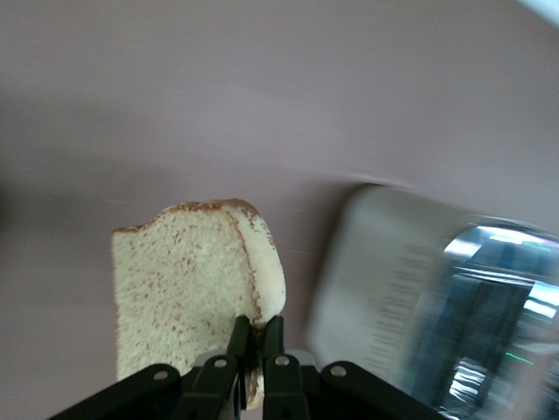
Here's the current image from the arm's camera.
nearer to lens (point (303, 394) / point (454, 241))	point (303, 394)
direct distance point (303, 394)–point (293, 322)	37 centimeters
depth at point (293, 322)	45 centimeters
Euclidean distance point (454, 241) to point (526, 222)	41 centimeters
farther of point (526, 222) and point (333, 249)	point (526, 222)
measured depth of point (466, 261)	28 centimeters
